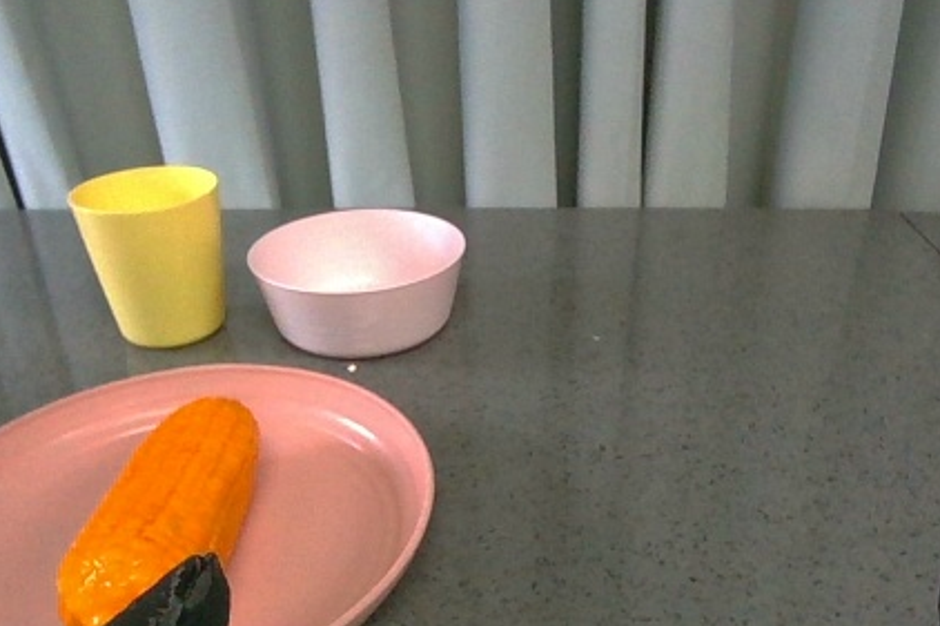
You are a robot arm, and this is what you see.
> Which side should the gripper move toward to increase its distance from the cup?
right
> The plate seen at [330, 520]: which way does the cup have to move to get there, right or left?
right
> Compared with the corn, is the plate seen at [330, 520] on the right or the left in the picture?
right
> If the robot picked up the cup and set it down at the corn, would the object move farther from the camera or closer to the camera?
closer
